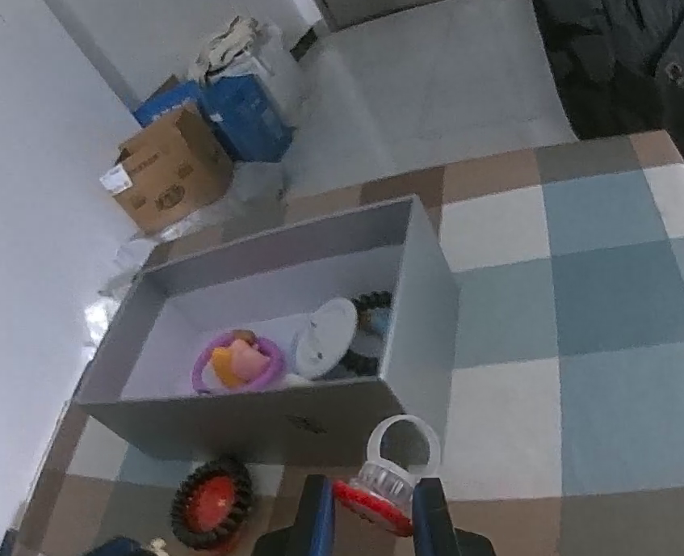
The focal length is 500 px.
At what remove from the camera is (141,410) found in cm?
21.2

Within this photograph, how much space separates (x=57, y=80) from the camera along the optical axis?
3.590 ft

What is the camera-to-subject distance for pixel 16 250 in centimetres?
97.2

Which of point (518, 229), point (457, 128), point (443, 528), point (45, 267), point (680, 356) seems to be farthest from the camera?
point (457, 128)

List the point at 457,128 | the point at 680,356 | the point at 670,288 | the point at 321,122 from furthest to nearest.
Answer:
1. the point at 321,122
2. the point at 457,128
3. the point at 670,288
4. the point at 680,356

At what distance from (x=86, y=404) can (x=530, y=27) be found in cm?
181.1

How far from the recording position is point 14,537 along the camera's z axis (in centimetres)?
76.8

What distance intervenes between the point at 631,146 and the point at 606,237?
0.281ft

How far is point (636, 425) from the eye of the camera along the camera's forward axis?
15.8cm

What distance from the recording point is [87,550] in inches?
9.40

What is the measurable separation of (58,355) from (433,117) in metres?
1.129

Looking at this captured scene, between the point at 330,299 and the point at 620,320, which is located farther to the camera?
the point at 330,299

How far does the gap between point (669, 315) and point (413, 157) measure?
1064mm

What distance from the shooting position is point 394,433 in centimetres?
13.1

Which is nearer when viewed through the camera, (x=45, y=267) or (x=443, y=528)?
(x=443, y=528)

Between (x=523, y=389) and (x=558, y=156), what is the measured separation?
17.0cm

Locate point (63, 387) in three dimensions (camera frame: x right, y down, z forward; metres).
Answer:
(-0.666, 0.231, 1.031)

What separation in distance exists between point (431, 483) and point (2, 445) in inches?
43.71

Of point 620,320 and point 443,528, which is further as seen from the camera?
point 620,320

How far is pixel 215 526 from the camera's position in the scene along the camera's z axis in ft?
0.655

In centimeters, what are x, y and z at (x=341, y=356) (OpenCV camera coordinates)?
(0.0, 3.5, 22.2)

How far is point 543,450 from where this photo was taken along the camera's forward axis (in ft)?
0.559

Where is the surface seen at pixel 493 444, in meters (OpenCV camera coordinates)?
(0.060, 0.065, 0.182)
